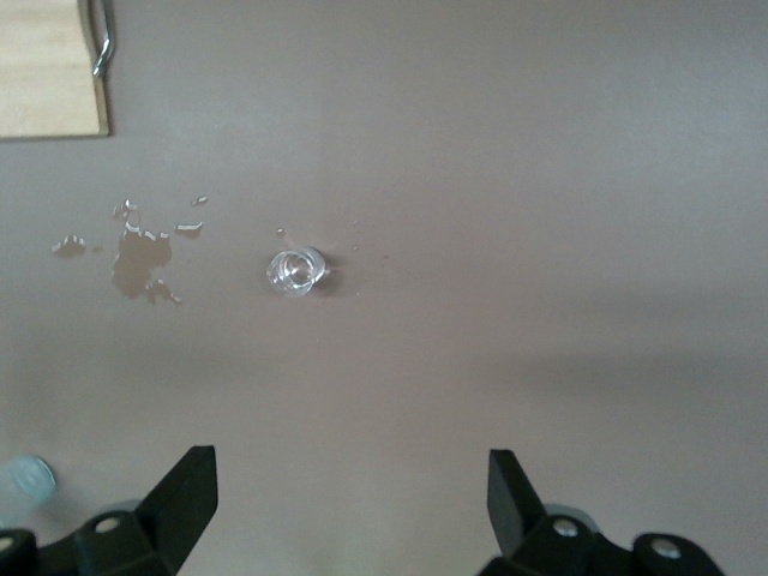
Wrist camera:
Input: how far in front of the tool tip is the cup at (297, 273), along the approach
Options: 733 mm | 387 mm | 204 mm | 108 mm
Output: 387 mm
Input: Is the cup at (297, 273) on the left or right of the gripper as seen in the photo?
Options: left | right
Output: left
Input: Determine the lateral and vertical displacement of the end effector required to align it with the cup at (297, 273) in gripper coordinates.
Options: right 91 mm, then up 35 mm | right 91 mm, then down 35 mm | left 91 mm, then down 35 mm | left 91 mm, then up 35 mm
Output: left 91 mm, then up 35 mm
